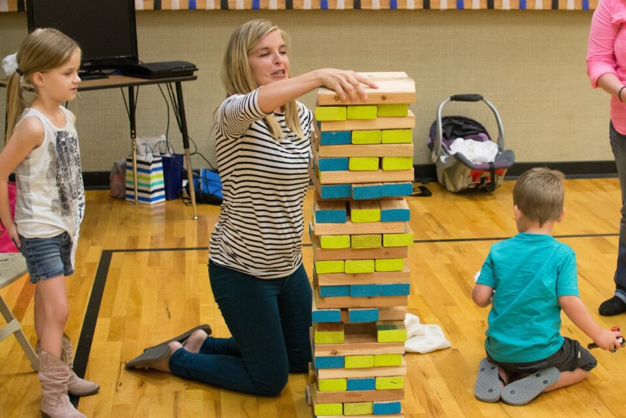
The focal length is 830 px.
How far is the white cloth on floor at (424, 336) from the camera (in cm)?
322.5
